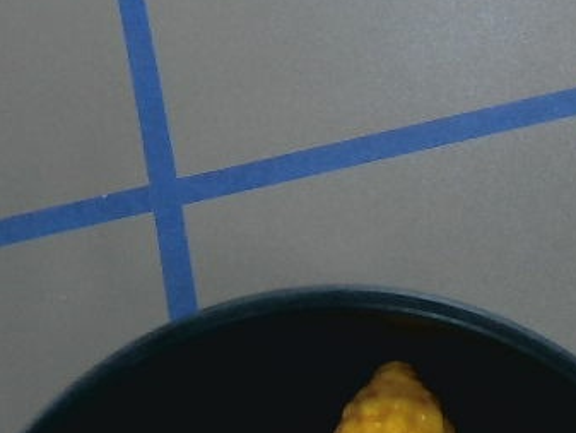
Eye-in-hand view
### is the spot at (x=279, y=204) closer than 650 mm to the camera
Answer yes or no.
yes

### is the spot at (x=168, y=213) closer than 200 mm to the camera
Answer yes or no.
no

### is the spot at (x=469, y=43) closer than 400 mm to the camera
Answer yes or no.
yes

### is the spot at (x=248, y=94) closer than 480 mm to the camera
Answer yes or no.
yes

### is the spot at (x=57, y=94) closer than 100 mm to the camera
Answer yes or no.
no

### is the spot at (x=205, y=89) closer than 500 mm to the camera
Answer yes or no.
yes

